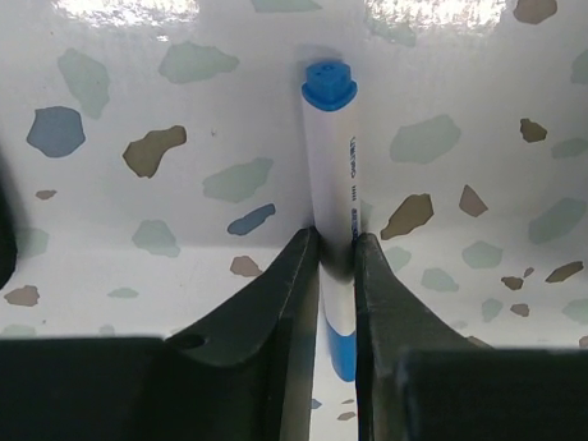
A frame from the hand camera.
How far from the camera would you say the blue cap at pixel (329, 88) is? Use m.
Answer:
0.111
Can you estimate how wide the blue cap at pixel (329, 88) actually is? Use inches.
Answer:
0.5
